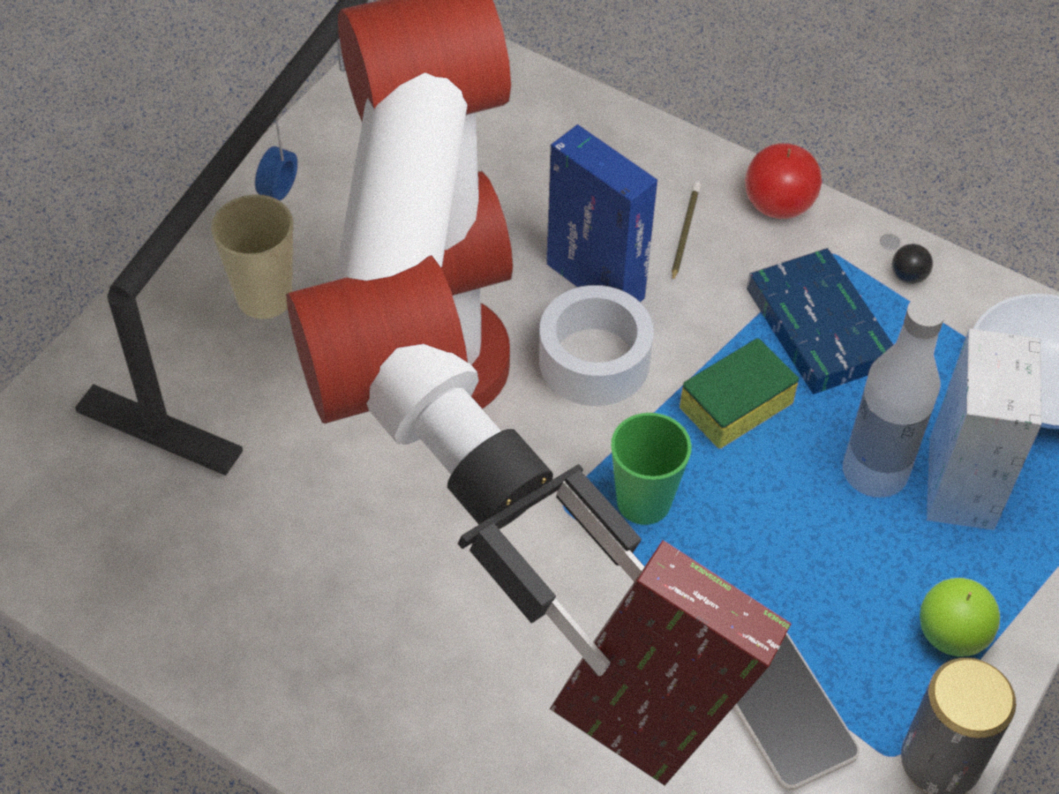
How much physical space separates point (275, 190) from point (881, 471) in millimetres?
615

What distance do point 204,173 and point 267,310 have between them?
15.0cm

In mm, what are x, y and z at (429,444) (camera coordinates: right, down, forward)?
(-70, 33, 1220)

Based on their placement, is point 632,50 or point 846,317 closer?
point 846,317

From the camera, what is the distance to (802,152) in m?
1.716

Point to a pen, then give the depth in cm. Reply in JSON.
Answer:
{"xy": [685, 229], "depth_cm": 173.3}

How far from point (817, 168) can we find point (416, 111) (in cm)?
57.6

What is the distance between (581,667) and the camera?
1.176 meters

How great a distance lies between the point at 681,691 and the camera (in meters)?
1.138

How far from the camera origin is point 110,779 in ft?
6.932

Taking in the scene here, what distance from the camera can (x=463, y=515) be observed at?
5.065ft

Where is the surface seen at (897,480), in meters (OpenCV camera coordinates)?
(0.327, 0.074, 1.542)

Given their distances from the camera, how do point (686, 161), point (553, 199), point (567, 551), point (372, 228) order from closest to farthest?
point (372, 228) → point (567, 551) → point (553, 199) → point (686, 161)

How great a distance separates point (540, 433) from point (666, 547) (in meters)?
0.498

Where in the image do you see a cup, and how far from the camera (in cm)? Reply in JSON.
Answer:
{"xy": [649, 456], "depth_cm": 153.9}

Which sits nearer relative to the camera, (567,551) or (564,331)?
(567,551)

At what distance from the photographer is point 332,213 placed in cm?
174.9

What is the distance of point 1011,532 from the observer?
154.1cm

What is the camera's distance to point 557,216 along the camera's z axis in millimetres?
1643
